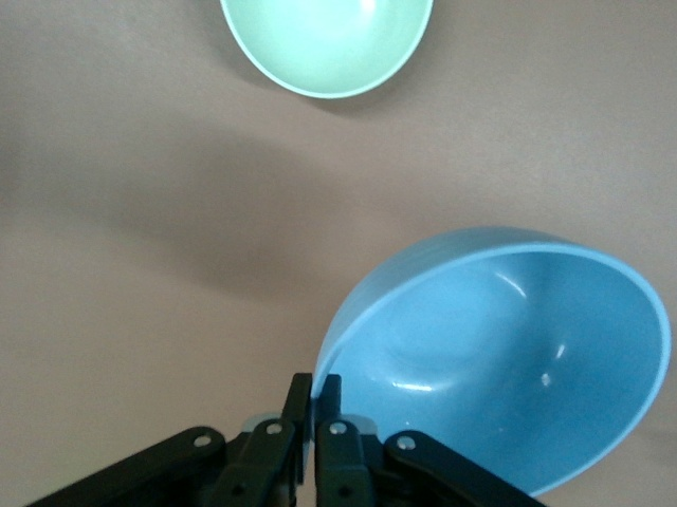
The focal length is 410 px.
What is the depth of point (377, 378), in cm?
20.5
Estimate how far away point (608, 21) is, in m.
0.324
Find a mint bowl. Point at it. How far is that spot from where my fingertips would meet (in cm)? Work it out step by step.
Where the fingertips would meet: at (316, 412), depth ≈ 16.4 cm
Mint bowl: at (326, 42), depth ≈ 30.5 cm
Forward = object depth - fingertip depth = 30.5 - 16.4 = 14.1 cm
Right of the fingertips ≈ -0.1 cm
Down from the fingertips ≈ -22.4 cm
Straight-line distance = sqrt(forward^2 + right^2 + down^2) = sqrt(14.1^2 + (-0.1)^2 + (-22.4)^2) = 26.5 cm
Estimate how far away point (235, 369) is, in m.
0.406
